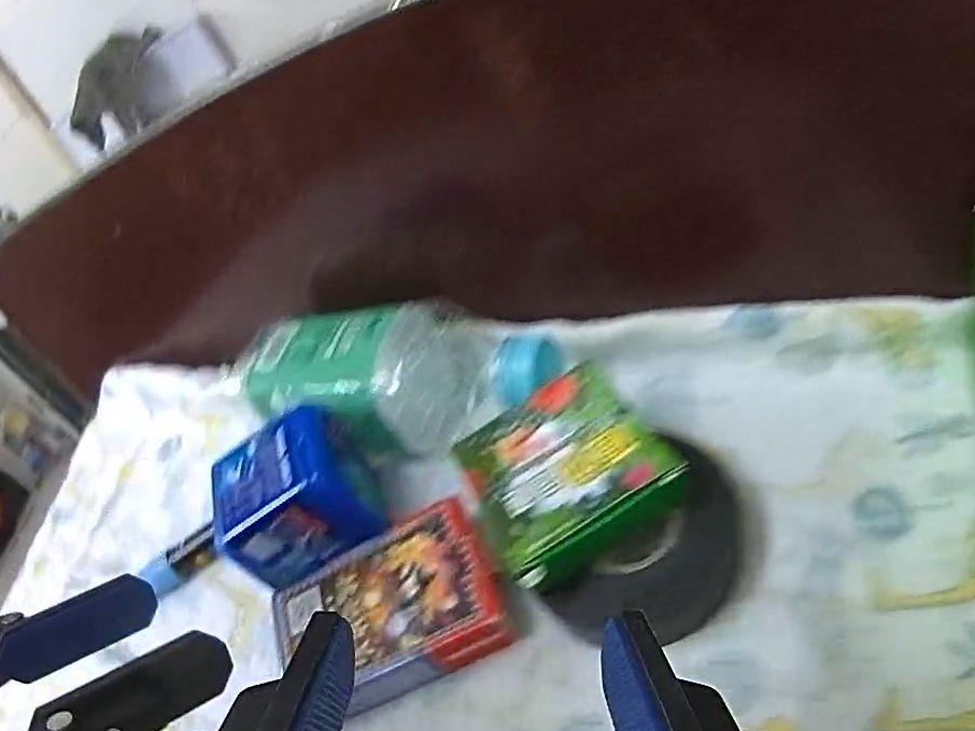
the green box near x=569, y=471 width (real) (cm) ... 6
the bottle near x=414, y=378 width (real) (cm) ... 6
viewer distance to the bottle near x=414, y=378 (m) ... 0.25
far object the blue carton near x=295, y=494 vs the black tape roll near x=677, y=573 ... blue carton
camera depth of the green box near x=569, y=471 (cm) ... 20
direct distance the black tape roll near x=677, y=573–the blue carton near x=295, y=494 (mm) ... 130
